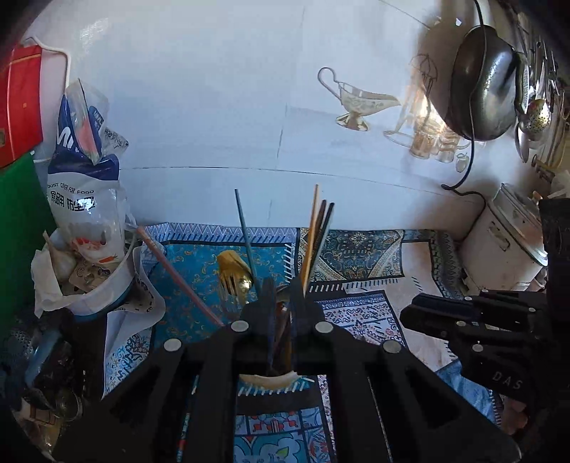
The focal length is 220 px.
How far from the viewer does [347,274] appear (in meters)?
0.406

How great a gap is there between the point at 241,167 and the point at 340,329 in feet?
0.882

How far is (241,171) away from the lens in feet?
0.988

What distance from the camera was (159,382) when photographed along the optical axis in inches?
1.82

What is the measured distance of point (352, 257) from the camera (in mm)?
417

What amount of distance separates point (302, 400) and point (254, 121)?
14.51 inches

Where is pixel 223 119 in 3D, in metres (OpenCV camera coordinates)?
(-0.080, -0.142, 0.247)

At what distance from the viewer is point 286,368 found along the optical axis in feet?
0.578

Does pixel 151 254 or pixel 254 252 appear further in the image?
pixel 254 252

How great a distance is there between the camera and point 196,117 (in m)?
0.239

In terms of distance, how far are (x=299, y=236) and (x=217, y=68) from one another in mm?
296

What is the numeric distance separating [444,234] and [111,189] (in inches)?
26.00

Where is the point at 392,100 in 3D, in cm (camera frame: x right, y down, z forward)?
(15.6, -19.0, 25.1)

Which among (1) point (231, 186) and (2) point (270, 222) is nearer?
(1) point (231, 186)

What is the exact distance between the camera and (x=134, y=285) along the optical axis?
0.253 m

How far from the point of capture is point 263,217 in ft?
1.186

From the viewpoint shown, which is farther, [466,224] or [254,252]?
[466,224]
